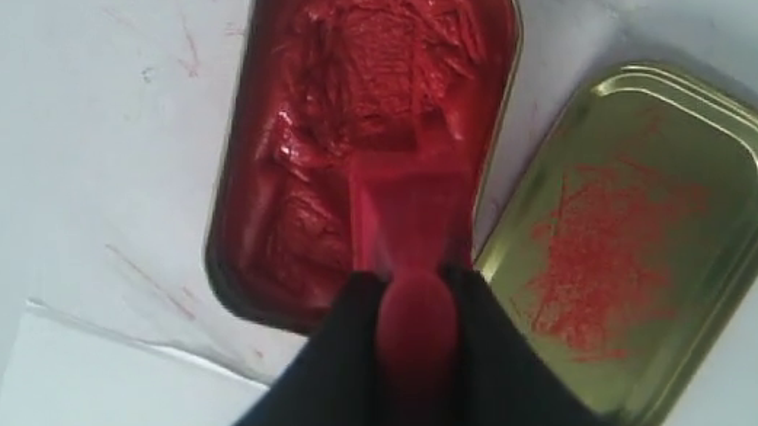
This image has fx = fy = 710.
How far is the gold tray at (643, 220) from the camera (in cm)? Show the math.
Physical size ≈ 8.4 cm
Opposite edges: (528, 168), (737, 303)
Size in pixels = √((737 - 528)² + (303 - 168)²) = 249 px
Depth = focal length · physical size / size in pixels = 710 · 8.4 / 249 = 24.0 cm
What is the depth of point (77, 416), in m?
0.262
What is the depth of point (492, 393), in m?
0.080
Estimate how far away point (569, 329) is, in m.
0.253
